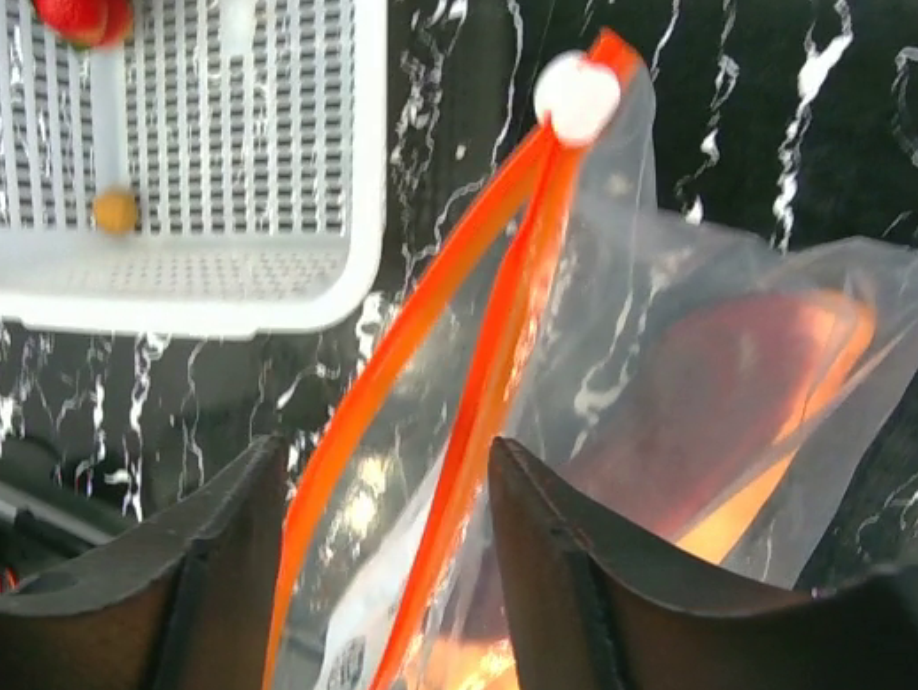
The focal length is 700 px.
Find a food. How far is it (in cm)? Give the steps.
Pixel: (114, 208)
Endpoints: (115, 188), (115, 233)
Size in pixels = 233 - 188 = 45 px
Real size ≈ 2.7 cm
Distance = focal length × real size / size in pixels = 700 × 2.7 / 45 = 42.0 cm
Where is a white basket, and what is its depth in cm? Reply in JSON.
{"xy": [236, 112], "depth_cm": 41.5}
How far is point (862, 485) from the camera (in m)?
0.324
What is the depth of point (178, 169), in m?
0.437
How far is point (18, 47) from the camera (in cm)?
39.8
